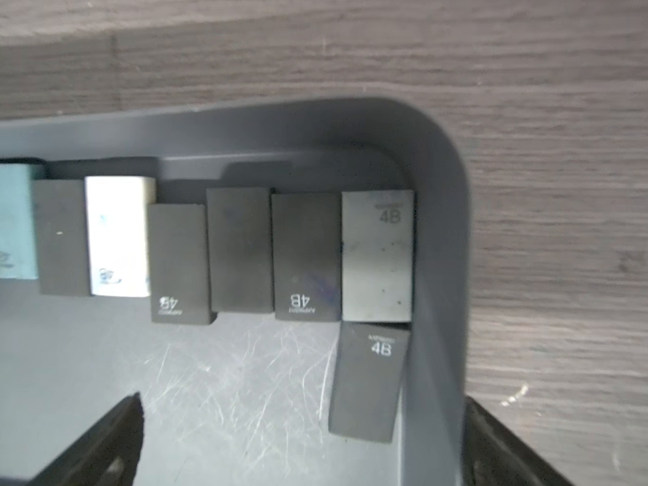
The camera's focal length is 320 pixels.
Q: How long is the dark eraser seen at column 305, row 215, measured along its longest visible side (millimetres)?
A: I'd put the dark eraser seen at column 305, row 215 at 43 mm.
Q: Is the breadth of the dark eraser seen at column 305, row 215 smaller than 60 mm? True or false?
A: true
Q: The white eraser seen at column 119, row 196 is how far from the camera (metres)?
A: Close to 0.123 m.
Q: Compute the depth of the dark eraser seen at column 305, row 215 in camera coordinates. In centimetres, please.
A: Roughly 11.5 cm from the viewpoint.
